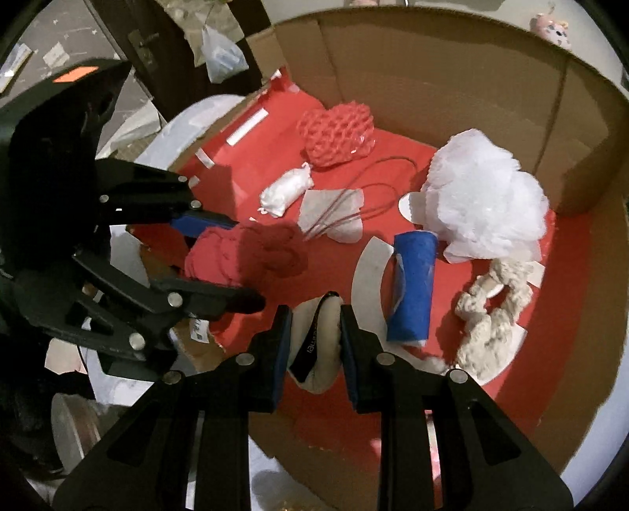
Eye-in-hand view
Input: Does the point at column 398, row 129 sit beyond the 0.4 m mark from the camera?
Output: No.
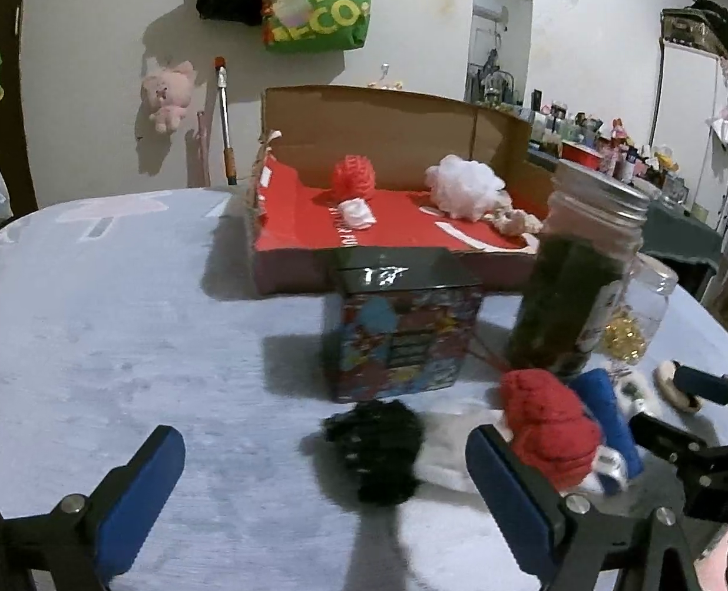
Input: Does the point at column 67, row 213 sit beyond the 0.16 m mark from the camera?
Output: Yes.
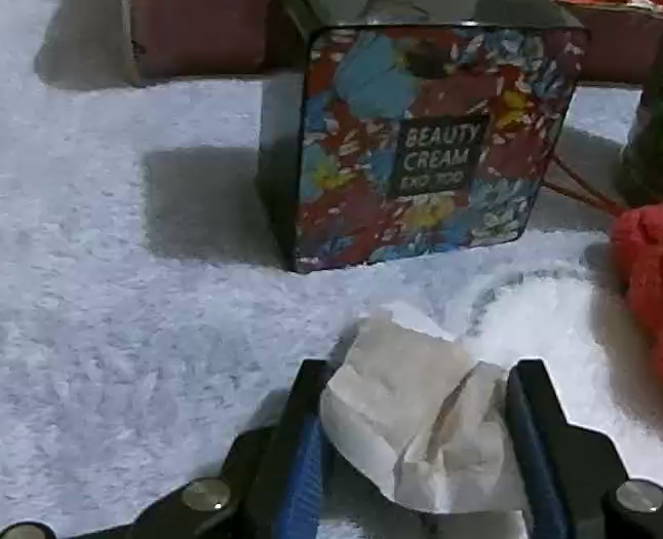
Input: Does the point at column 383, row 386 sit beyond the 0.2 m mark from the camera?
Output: No.
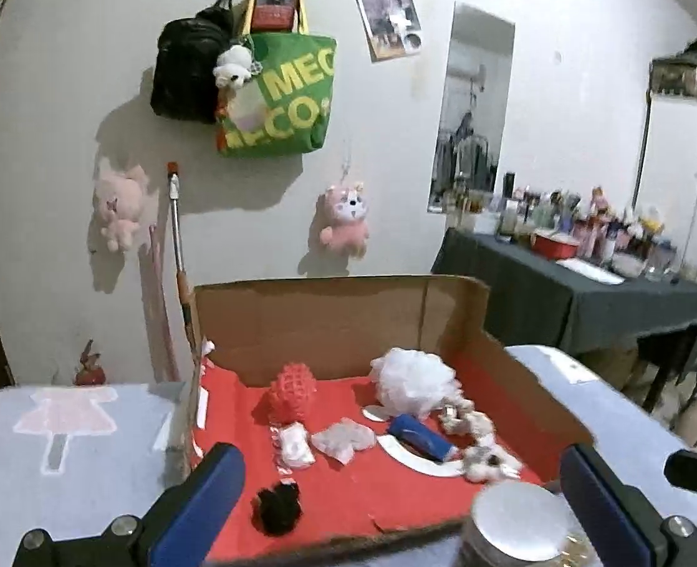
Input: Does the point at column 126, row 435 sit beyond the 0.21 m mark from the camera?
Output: Yes.
